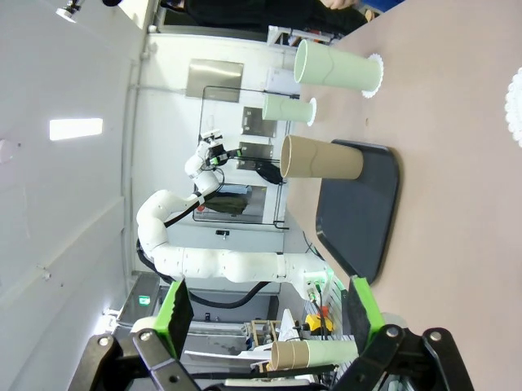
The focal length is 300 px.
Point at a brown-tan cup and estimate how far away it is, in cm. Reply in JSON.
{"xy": [307, 158], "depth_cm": 54.7}
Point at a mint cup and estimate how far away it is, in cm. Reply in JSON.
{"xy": [320, 65], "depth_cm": 48.3}
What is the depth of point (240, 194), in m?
4.330
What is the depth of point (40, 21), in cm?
144.5
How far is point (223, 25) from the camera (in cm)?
218.8
